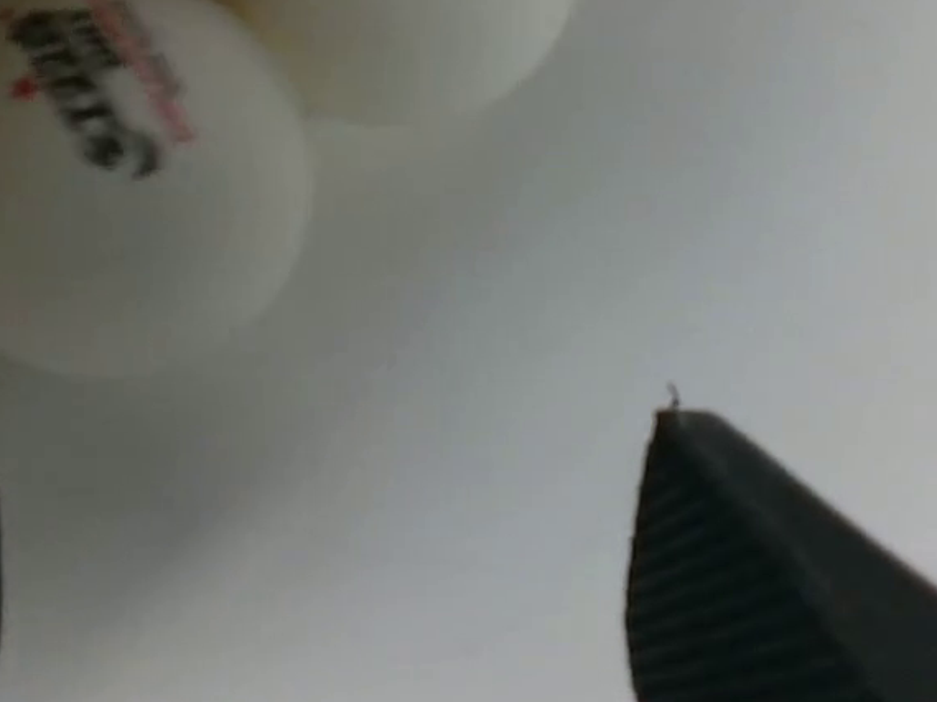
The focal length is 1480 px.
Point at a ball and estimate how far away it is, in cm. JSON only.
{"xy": [102, 122], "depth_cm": 13.1}
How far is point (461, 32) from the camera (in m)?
0.154
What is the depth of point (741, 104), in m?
0.183
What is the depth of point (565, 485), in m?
0.165
